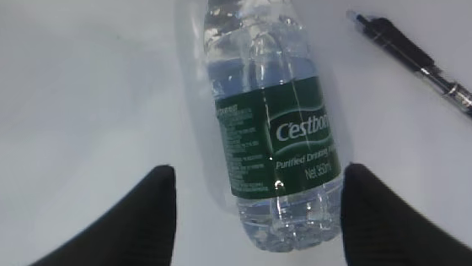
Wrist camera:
Could you work out how far sideways the hand needs to shift to line up with the black pen located at x=380, y=30? Report lengths in centimeters.

Right 7.8 cm

In which direction and by how much should the end effector translate sideways to align with the bottle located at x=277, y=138? Report lengths in centimeters.

Right 1.0 cm

If the gripper moves 8.1 cm in the direction it points, is it still short of the black pen located at x=380, y=30, or not?

Yep

